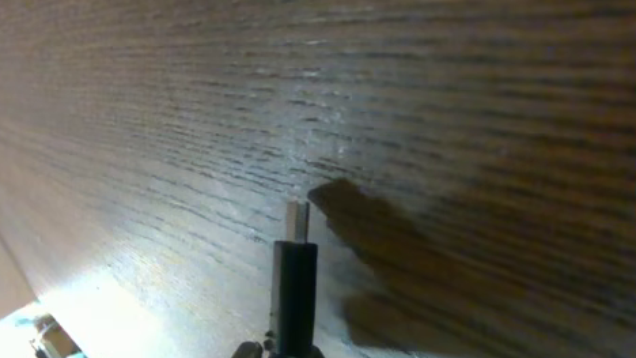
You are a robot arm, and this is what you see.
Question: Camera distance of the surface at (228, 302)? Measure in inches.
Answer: 5.2 inches

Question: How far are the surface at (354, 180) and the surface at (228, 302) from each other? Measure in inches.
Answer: 3.0 inches

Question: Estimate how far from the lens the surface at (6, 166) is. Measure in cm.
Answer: 30.7 centimeters

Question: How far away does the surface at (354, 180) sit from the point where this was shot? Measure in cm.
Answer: 7.2 centimeters

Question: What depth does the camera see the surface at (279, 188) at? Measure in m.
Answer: 0.087 meters

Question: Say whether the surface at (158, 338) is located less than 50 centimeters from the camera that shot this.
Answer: Yes

